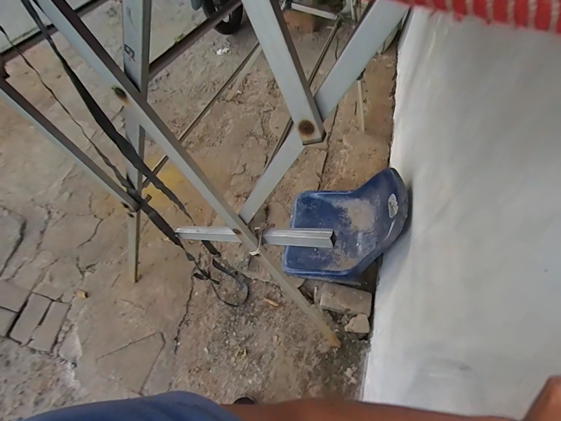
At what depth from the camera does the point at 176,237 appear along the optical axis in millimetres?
1002

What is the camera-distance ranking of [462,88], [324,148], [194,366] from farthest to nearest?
1. [324,148]
2. [194,366]
3. [462,88]

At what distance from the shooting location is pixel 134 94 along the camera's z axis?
1.591 ft

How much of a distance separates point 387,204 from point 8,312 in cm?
194.7

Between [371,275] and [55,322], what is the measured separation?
5.144ft

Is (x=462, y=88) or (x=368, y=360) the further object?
(x=368, y=360)

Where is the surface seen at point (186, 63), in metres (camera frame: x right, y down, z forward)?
(-0.807, -1.270, 2.455)

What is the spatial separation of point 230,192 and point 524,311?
4.495 ft

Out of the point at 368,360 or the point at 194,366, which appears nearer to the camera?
the point at 368,360

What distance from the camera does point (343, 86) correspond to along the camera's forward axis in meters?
0.372

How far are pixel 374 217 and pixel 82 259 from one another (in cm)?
154.6

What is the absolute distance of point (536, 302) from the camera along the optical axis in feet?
1.229

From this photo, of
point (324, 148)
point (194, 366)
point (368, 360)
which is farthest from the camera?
point (324, 148)

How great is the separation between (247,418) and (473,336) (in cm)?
44.0

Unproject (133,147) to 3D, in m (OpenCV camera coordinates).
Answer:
(-0.314, -0.133, 0.607)

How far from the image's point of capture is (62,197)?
70.96 inches

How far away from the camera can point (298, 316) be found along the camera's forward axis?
1.304m

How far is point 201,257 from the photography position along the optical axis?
1.489m

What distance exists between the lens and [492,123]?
0.596 m

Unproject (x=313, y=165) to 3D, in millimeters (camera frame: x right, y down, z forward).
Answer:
(199, -270, 1715)

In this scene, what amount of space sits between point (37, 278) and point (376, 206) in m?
1.778

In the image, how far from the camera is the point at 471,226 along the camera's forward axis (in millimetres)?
590
